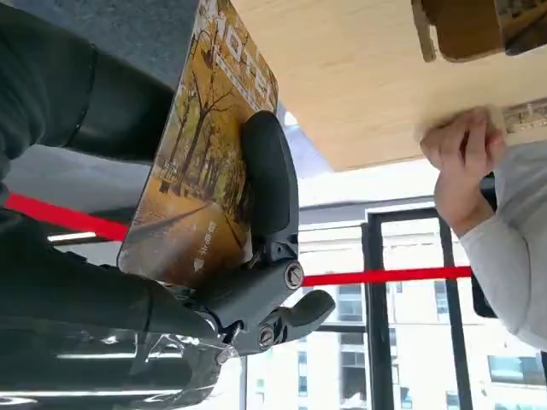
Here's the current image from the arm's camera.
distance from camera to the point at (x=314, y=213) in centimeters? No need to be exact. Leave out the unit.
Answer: 363
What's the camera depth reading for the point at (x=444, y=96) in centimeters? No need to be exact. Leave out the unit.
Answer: 44
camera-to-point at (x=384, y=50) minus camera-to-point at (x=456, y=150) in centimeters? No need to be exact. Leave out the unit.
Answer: -13
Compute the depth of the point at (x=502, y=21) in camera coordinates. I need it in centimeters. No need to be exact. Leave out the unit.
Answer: 13
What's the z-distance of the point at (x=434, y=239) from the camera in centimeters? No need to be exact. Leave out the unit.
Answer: 357
